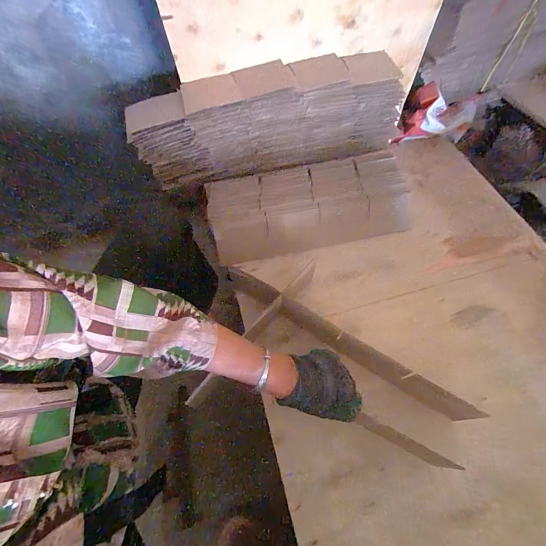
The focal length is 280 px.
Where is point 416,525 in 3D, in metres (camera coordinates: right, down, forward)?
(0.232, 0.409, 0.453)

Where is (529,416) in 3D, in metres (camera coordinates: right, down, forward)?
(0.497, 0.278, 0.543)

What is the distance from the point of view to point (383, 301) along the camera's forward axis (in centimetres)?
66.8

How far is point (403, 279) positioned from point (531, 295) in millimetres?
305

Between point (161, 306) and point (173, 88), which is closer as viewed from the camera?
point (161, 306)

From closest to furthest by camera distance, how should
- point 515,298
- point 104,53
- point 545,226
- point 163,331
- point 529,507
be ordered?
point 163,331 → point 529,507 → point 104,53 → point 515,298 → point 545,226

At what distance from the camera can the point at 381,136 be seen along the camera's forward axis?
792 millimetres

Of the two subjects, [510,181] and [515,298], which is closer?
[515,298]

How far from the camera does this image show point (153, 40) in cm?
54.6

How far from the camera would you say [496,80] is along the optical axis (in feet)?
2.949

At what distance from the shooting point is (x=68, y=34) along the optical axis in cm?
54.3

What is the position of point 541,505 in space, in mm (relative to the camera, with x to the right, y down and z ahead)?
(442, 381, 460)

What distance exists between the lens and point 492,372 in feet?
1.932

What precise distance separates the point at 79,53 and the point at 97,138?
15.9 cm

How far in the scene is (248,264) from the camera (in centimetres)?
70.1

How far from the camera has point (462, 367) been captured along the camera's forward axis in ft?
1.952

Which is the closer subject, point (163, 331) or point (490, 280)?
point (163, 331)

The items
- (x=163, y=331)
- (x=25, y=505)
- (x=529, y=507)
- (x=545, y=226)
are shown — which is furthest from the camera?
(x=545, y=226)

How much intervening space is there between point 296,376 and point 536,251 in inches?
30.29

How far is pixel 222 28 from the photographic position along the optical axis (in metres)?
0.526

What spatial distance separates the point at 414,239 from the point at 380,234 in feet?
0.284

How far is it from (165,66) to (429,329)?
81.4 cm

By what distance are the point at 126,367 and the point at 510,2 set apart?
43.77 inches
